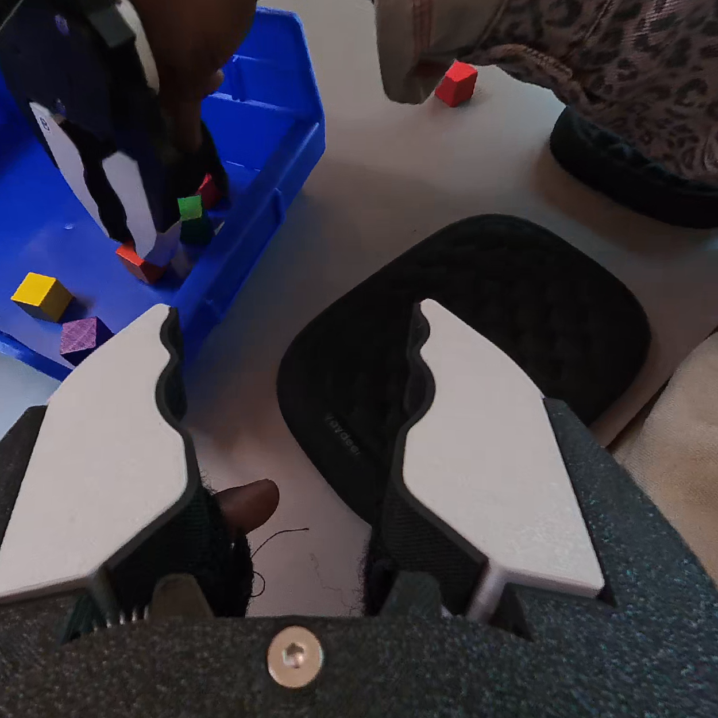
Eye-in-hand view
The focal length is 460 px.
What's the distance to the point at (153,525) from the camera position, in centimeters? 6.5 cm
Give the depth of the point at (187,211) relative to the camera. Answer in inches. 10.5 in
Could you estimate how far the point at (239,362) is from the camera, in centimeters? 25.5 cm
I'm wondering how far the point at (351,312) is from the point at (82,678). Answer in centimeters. 21.5 cm
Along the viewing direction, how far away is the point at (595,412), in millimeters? 232 mm
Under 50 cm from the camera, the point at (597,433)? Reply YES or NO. YES
